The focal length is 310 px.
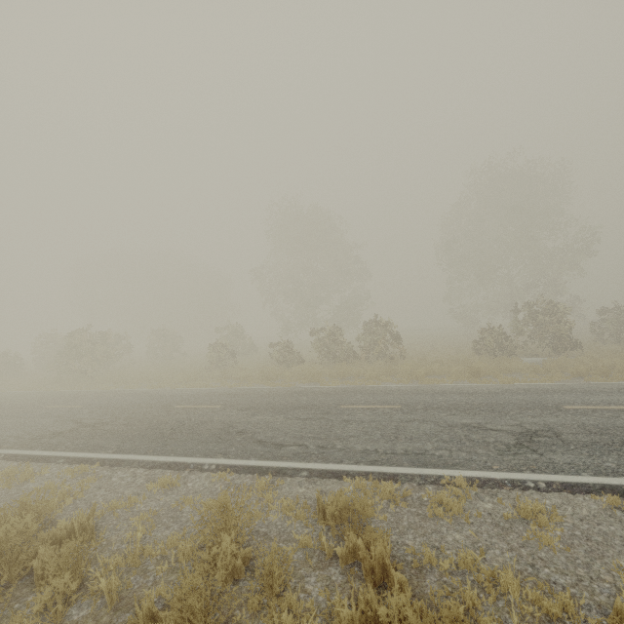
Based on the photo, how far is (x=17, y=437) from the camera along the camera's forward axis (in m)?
8.81

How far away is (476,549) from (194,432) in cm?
669

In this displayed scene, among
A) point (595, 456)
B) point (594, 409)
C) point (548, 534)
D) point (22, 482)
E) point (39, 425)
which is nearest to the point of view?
point (548, 534)

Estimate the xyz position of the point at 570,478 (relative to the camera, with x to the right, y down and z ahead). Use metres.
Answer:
(4.13, 2.65, 4.97)

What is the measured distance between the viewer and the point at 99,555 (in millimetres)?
4141

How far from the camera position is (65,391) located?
636 inches

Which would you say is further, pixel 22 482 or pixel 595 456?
pixel 22 482

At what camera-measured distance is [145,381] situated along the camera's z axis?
1900 centimetres

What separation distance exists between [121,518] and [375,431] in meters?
5.14

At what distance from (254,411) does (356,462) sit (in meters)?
4.44

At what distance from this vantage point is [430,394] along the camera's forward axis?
10414 millimetres

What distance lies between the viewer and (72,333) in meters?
20.6

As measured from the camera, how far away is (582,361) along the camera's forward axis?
47.7 feet

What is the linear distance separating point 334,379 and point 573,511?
11.5 m

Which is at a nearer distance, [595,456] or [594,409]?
[595,456]

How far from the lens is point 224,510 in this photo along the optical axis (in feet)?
13.1

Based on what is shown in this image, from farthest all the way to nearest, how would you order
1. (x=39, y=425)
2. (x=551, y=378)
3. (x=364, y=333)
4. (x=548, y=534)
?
(x=364, y=333), (x=551, y=378), (x=39, y=425), (x=548, y=534)

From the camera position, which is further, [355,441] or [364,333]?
[364,333]

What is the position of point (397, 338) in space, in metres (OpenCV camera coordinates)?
(5.23, 1.64, 19.14)

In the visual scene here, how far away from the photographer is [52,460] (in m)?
7.27
